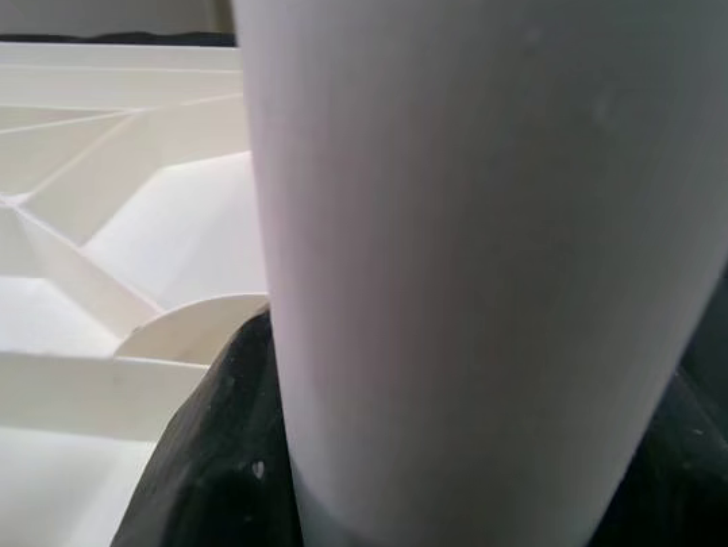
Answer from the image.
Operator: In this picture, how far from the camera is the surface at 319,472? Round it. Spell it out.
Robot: Six centimetres
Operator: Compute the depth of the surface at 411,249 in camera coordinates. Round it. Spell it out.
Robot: Five centimetres
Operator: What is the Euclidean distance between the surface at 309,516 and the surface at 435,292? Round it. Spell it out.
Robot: Three centimetres
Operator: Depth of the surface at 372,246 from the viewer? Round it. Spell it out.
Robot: Five centimetres
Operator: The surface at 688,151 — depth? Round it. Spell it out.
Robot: Four centimetres
